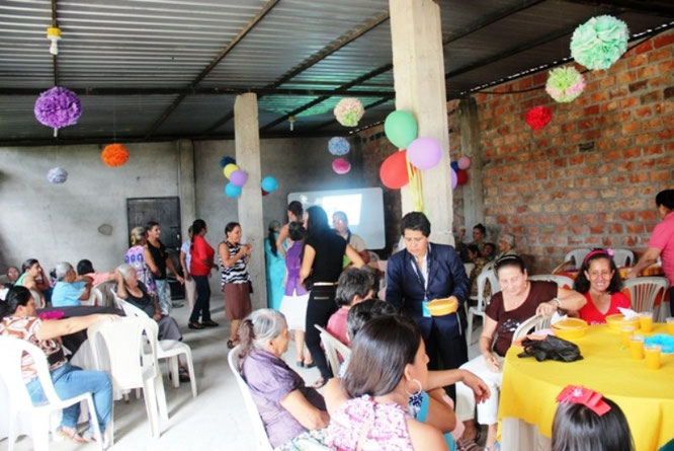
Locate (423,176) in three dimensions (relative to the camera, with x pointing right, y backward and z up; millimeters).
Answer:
(647, -4215, 363)

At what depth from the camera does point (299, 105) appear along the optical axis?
938 centimetres

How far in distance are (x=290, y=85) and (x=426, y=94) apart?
3965mm

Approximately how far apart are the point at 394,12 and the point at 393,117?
90 cm

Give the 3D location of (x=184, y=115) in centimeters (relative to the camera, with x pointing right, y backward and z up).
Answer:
(-256, -947, 185)

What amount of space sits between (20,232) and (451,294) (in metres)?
9.71

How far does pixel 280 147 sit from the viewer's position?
40.4ft

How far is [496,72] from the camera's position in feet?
25.1

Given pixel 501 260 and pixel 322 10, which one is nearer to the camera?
pixel 501 260

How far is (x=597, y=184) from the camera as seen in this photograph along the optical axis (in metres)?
6.73

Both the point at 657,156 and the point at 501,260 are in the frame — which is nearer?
the point at 501,260

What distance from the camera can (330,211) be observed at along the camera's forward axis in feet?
36.7

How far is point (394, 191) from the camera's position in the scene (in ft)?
36.9

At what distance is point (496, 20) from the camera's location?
5.50 m

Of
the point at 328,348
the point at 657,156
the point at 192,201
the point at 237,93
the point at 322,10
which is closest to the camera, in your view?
the point at 328,348

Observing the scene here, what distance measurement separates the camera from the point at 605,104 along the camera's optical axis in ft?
21.5

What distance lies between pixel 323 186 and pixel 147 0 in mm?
8137

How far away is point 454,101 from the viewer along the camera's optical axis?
916cm

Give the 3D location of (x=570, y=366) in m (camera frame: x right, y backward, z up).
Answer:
(1.02, -2.47, -0.62)

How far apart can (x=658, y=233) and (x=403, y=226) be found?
93.8 inches

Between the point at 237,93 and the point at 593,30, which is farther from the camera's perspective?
the point at 237,93

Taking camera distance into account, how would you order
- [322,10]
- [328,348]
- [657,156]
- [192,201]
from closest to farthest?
[328,348] < [322,10] < [657,156] < [192,201]

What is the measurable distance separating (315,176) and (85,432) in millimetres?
8956
